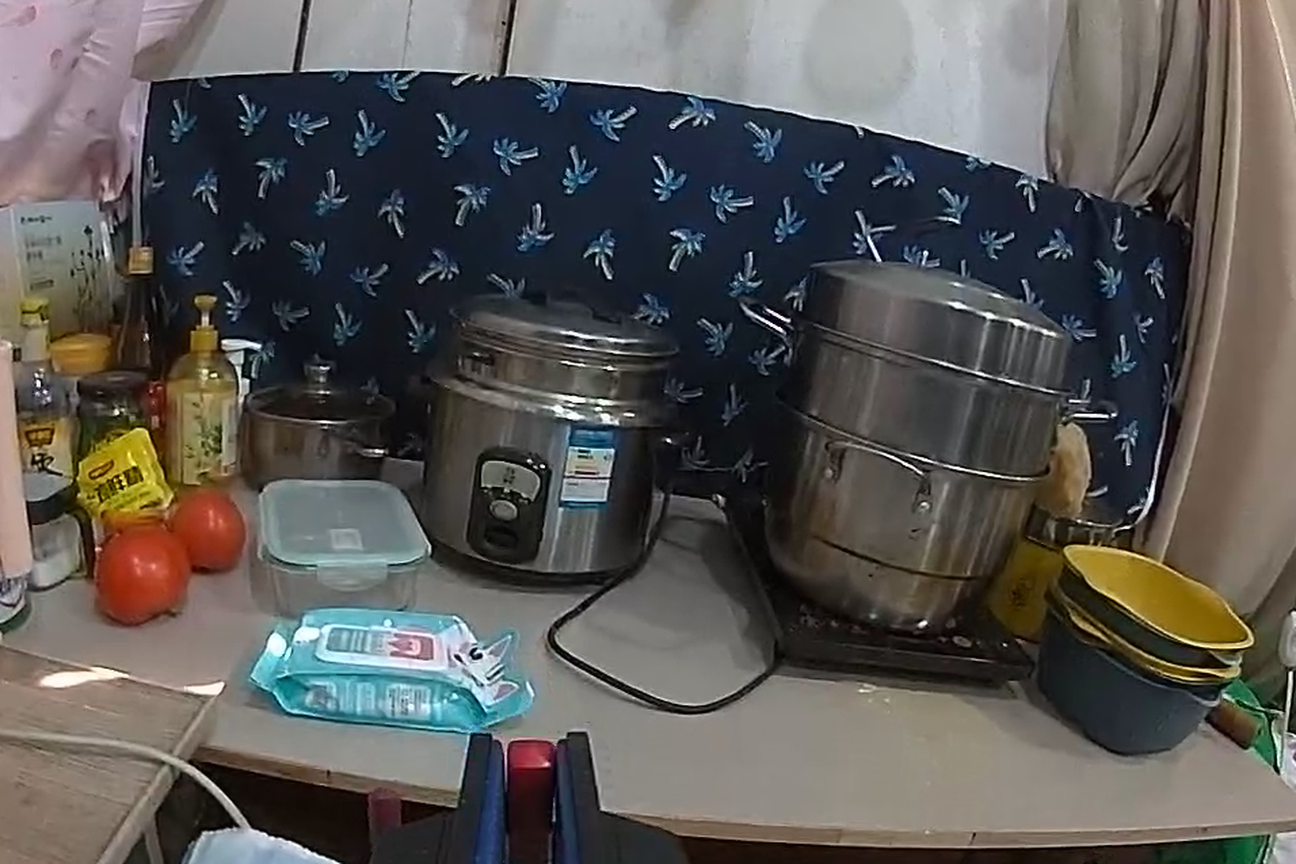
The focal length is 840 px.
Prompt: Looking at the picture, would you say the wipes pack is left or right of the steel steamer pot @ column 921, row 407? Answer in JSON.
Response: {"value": "left"}

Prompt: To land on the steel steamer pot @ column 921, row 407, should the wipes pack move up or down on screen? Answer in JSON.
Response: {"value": "up"}

